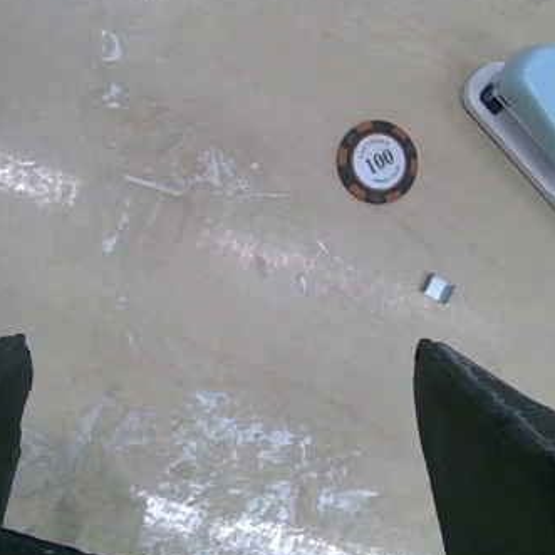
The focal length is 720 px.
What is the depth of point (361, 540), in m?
0.336
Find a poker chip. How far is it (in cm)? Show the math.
Location: (376, 150)
Edges: (378, 121), (378, 203)
Apparent span = 203 - 121 = 82 px
Actual span ~ 3.9 cm
Distance = focal length * actual span / apparent span = 720 * 3.9 / 82 = 34.2 cm
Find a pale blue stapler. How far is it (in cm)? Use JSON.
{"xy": [529, 96], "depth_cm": 31.0}
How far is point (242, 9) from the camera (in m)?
0.334
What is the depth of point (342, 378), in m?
0.337
